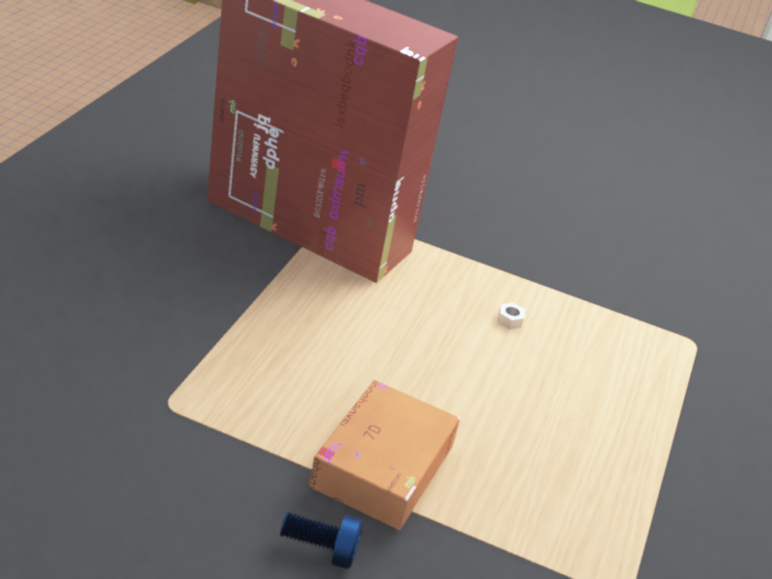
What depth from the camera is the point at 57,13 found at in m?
2.995

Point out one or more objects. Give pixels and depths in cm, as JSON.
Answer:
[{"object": "nut", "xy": [510, 316], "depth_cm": 87.0}]

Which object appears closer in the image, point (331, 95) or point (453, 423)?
point (453, 423)

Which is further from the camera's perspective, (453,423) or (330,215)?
(330,215)

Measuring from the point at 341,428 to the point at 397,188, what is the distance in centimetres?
21.4

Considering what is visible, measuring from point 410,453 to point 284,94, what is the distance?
30.8cm

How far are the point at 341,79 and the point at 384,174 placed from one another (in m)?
0.078

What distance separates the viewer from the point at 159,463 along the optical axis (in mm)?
704

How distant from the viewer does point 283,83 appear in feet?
2.771

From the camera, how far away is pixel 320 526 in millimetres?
657

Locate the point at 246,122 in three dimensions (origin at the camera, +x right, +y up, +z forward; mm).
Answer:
(-112, 134, 882)

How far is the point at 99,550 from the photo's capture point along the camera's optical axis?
643 mm

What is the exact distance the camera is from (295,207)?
898 mm

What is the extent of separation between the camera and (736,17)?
3.813 metres

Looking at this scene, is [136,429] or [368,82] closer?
[136,429]

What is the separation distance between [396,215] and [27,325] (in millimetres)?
287

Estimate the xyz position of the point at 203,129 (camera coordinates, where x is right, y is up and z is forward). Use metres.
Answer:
(-0.173, 0.151, 1.043)

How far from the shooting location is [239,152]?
2.956 feet
